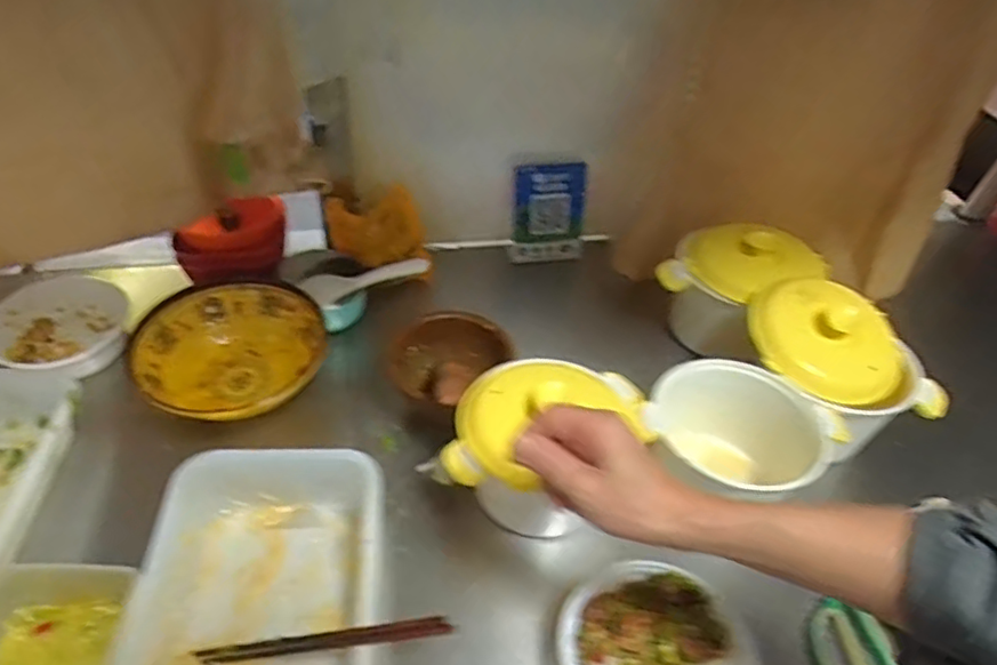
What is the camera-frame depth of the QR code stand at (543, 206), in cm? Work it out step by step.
Edge pixels: (548, 162), (548, 262)
Real span across the line of sight ≈ 15.1 cm
Span in pixels = 262 - 162 = 100 px
Focal length ≈ 670 px
Depth = focal length * real span / span in pixels = 670 * 15.1 / 100 = 101.2 cm
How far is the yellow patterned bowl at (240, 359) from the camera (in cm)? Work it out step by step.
Edge pixels: (127, 349), (327, 348)
Real span across the line of sight ≈ 24.5 cm
Span in pixels = sqrt((327 - 127)^2 + (349 - 348)^2) = 200 px
Depth = focal length * real span / span in pixels = 670 * 24.5 / 200 = 82.1 cm
